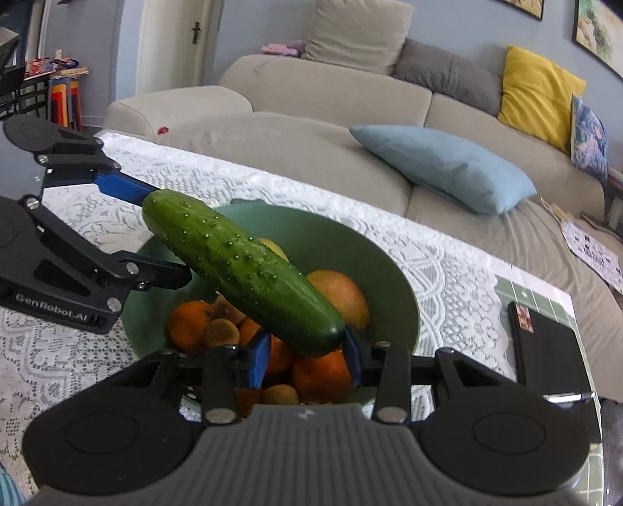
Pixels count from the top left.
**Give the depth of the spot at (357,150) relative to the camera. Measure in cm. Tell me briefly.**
The spot at (357,150) is at a depth of 72.4 cm.

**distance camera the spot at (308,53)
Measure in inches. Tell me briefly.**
The distance between the lens and the spot at (308,53) is 43.1 in.

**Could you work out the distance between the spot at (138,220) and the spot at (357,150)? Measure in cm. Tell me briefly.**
The 3D distance between the spot at (138,220) and the spot at (357,150) comes to 57.5 cm.

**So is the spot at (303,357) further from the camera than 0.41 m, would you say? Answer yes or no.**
No.

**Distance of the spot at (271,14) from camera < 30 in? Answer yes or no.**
No.

